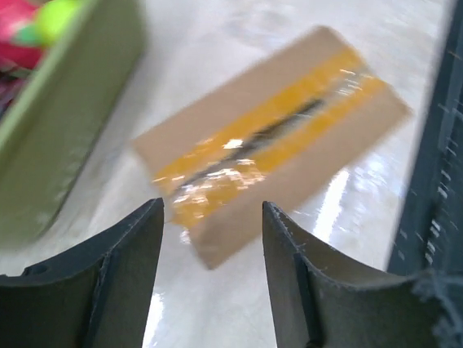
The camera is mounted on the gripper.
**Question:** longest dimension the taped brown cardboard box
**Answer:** 198 mm

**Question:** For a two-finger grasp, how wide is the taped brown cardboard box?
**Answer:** 112 mm

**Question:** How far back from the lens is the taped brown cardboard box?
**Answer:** 247 mm

